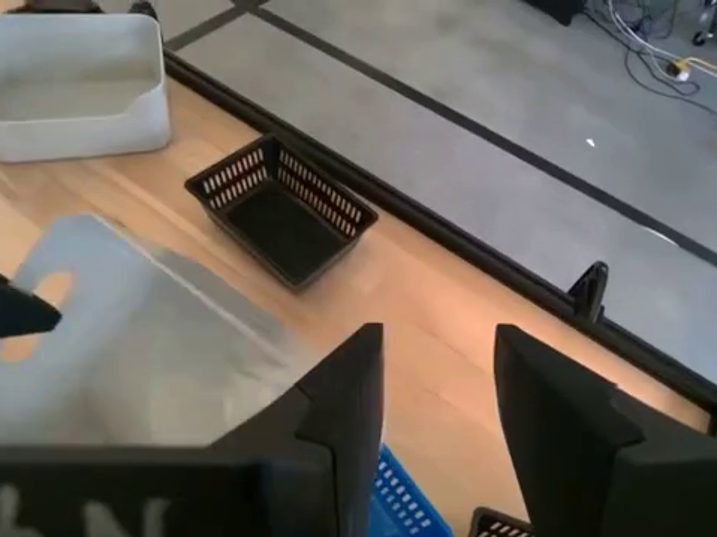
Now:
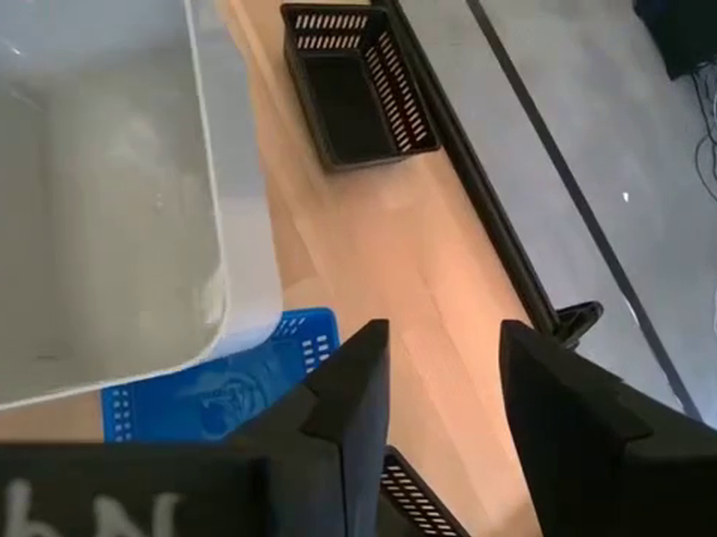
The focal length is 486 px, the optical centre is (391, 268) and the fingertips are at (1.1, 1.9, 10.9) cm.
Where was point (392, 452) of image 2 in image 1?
[489, 512]
